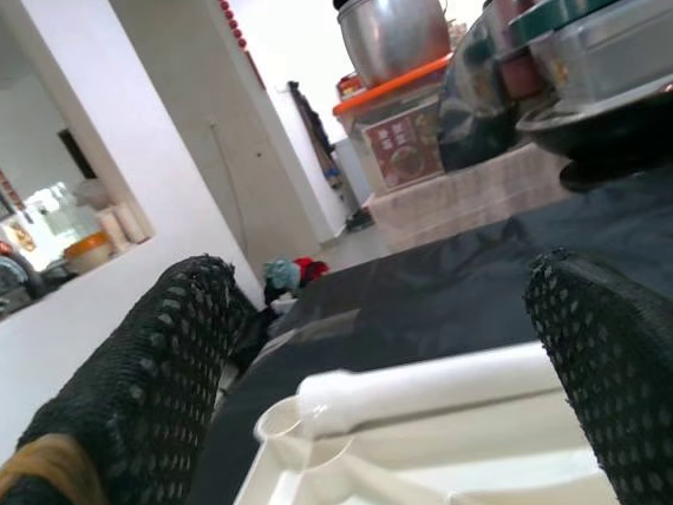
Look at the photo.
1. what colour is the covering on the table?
black
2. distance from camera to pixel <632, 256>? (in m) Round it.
That's 0.46 m.
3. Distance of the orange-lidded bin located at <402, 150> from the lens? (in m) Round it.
It's roughly 1.19 m from the lens.
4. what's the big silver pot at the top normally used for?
cooking or holding food
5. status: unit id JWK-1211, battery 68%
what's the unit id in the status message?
JWK-1211
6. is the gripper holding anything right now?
it doesn't look like it's holding anything, the fingers are wide open.
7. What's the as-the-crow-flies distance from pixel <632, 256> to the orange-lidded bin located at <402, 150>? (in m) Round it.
Around 0.79 m.
